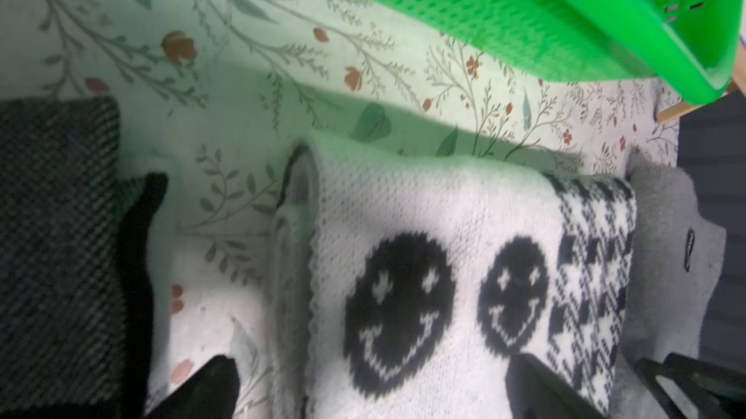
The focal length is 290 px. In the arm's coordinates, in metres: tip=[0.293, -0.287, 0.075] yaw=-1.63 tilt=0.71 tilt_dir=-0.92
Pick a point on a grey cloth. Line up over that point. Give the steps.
Grey cloth: pixel (38, 298)
Where the gripper would land: (350, 351)
Offset right in the image: about -0.082 m
Offset up in the image: about 0.028 m
Image right, in the arm's axes = (cos(yaw), sin(yaw)) = (cos(-1.63), sin(-1.63)) = (-0.059, -0.998)
Image up, in the arm's axes = (-sin(yaw), cos(yaw)) = (0.998, -0.059)
Move = offset right * image right + offset up * image up = -0.082 * (-0.059, -0.998) + 0.028 * (0.998, -0.059) = (0.033, 0.080) m
Target = tip + move = (0.293, -0.287) + (0.033, 0.080) = (0.326, -0.207) m
Distance to move = sqrt(0.033^2 + 0.080^2) = 0.087 m
Lined up before the move (within 0.02 m)? 0.087 >= 0.02, so no
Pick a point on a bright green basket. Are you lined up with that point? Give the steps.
Bright green basket: pixel (583, 11)
Where the gripper would land: (350, 351)
Offset right in the image: about 0.061 m
Offset up in the image: about 0.109 m
Image right, in the arm's axes = (cos(yaw), sin(yaw)) = (cos(-1.63), sin(-1.63)) = (-0.059, -0.998)
Image up, in the arm's axes = (-sin(yaw), cos(yaw)) = (0.998, -0.059)
Move = offset right * image right + offset up * image up = 0.061 * (-0.059, -0.998) + 0.109 * (0.998, -0.059) = (0.105, -0.067) m
Target = tip + move = (0.293, -0.287) + (0.105, -0.067) = (0.398, -0.354) m
Distance to move = sqrt(0.105^2 + (-0.067)^2) = 0.125 m
Lined up (within 0.02 m)? 0.125 >= 0.02, so no
